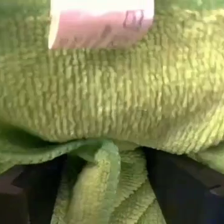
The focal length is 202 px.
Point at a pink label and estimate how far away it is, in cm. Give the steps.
Pixel: (99, 22)
Endpoints: (50, 24), (151, 24)
Size in the image = 151 - 50 = 101 px
True size ≈ 3.0 cm
Depth = focal length × true size / size in the image = 202 × 3.0 / 101 = 6.0 cm
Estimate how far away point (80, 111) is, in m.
0.068
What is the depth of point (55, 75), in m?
0.064
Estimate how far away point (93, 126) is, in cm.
7.0
